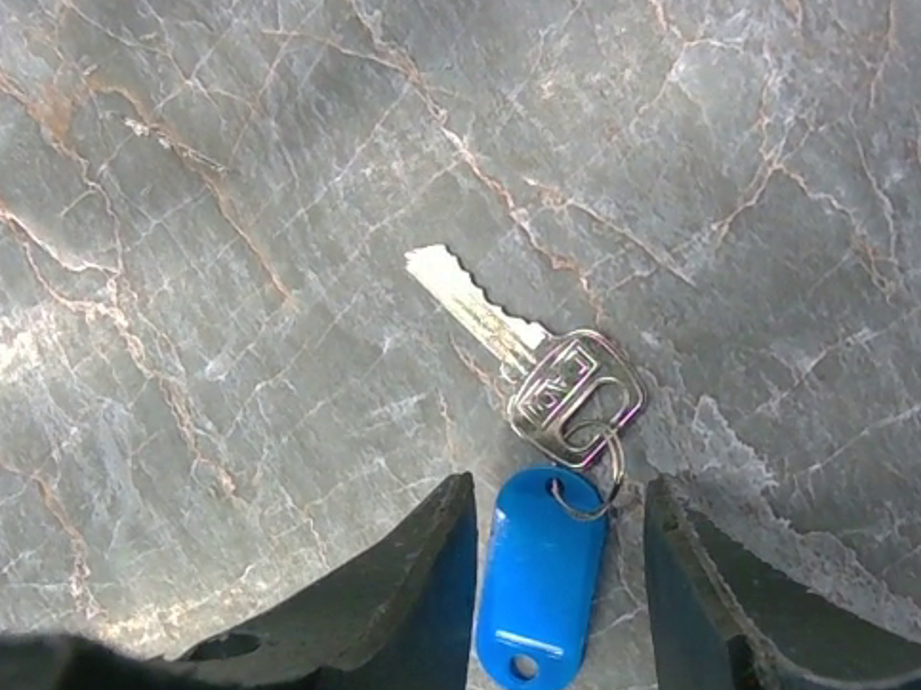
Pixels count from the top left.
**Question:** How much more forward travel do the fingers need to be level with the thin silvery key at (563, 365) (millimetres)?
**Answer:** 21 millimetres

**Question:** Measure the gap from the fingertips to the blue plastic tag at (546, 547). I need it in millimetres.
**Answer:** 13 millimetres

